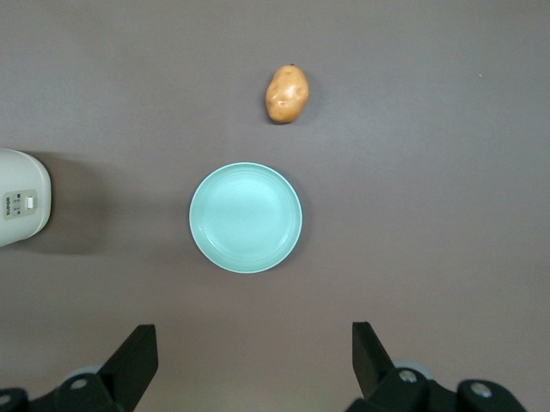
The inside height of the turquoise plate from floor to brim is 0.014 metres.
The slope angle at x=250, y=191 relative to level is 2°.
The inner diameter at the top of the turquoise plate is 0.185 metres.
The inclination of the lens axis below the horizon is 82°.
